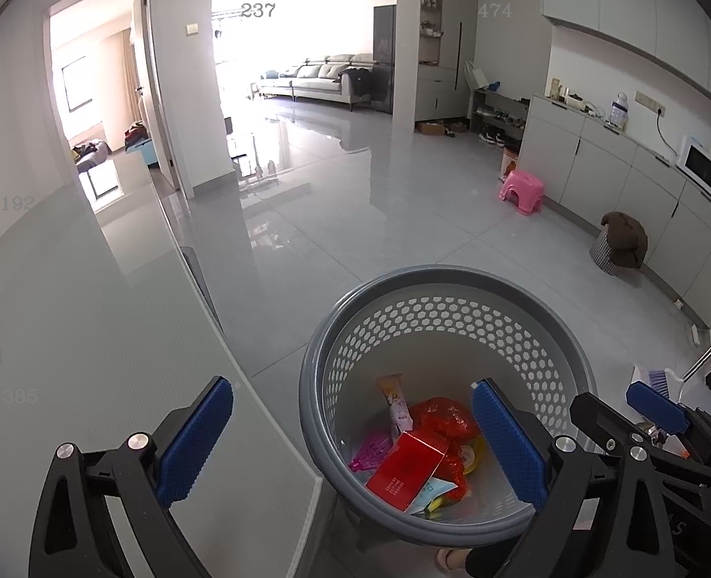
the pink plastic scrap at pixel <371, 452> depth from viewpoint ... 1.2 feet.
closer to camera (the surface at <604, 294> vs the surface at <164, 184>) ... The surface at <604, 294>.
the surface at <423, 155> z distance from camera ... 8.2 feet.
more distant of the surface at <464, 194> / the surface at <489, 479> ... The surface at <464, 194>.
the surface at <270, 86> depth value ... 16.2 feet.
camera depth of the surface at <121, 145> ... 11.8 feet.
